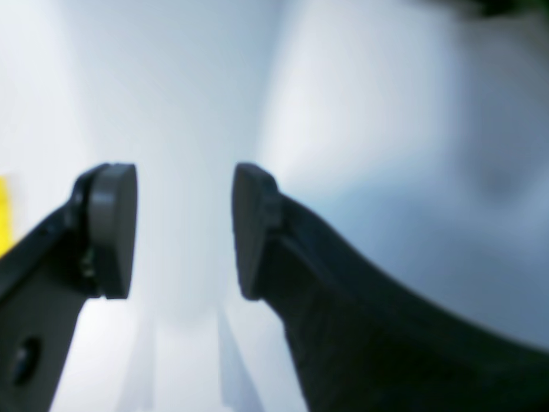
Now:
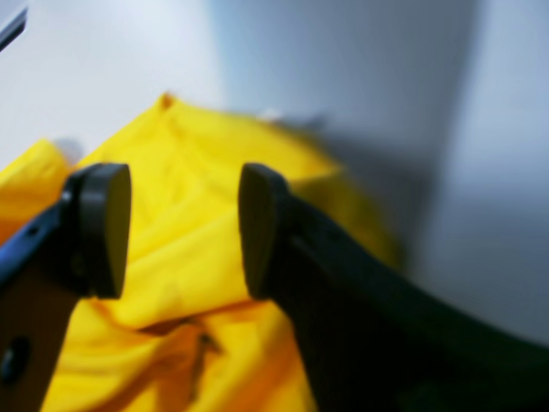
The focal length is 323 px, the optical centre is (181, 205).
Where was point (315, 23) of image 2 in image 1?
[184, 37]
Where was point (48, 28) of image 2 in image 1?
out of view
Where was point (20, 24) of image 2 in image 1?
out of view
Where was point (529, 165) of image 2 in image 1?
[338, 177]
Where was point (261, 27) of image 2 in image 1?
[133, 30]
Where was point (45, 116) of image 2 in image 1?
out of view
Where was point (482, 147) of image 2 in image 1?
[310, 162]
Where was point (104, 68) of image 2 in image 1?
out of view
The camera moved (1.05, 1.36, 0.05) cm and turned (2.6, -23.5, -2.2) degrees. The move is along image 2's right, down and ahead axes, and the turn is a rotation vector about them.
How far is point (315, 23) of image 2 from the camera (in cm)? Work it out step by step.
Match in image 1: (184, 37)
Lens distortion: small
Without the rotation = (184, 37) rotated by (-2.6, 23.5, 2.2) degrees = (330, 43)
Shift in y = 43 - 23 = 20 px
Pixels from centre = 43 - 205 = -162 px
Depth = (focal length * move down - pixels from centre * move ahead) / shift = (323 * 1.36 - (-162) * 0.05) / 20 = (439.28 - (-8.1)) / 20 = 447.38 / 20 = 22.4 cm
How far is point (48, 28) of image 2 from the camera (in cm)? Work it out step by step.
Match in image 1: out of view, so can't triangulate
Depth by eye ≈ 47.2 cm
